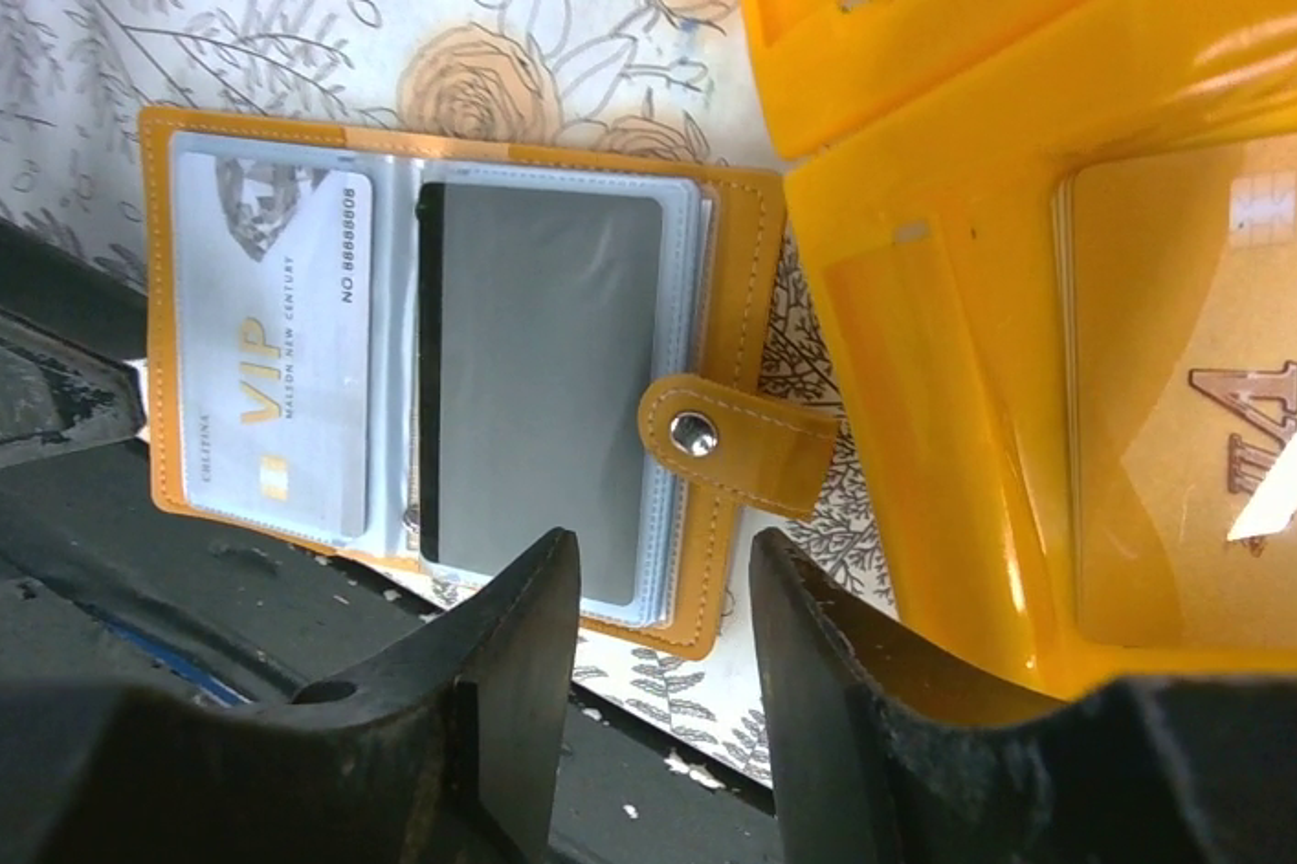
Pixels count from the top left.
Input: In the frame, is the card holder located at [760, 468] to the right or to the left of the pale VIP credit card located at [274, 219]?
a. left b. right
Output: b
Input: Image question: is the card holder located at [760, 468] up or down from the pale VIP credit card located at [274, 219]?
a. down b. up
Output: a
